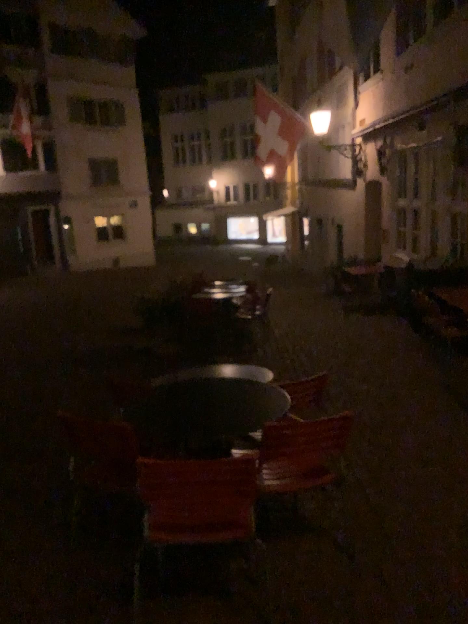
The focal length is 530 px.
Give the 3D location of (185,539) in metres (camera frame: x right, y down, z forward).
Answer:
(-0.18, 0.90, 2.03)

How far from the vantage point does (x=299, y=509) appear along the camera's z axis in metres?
2.97

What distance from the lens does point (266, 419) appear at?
236cm

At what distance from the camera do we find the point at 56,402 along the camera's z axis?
4941 mm

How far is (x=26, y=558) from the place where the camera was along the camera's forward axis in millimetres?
2549

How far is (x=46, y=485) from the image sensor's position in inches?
130

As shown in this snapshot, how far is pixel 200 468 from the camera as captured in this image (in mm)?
1878

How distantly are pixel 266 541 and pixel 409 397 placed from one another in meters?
2.53

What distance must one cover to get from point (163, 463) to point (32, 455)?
227 cm

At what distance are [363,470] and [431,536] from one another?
30.7 inches

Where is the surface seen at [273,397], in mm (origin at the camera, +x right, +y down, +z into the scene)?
(194, 447, 2553)

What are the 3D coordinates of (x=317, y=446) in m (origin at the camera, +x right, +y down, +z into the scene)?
(0.38, 0.64, 2.40)

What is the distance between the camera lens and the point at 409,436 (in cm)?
390

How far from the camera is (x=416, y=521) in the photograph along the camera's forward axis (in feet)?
9.17

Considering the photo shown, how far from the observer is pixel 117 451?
7.70ft
